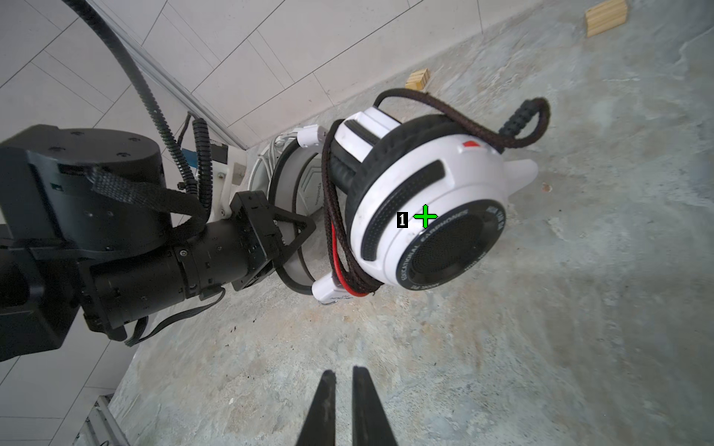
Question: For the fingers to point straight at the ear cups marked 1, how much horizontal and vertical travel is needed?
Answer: right: 0.042 m, then up: 0.041 m

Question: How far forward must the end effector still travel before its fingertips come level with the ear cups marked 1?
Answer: about 0.053 m

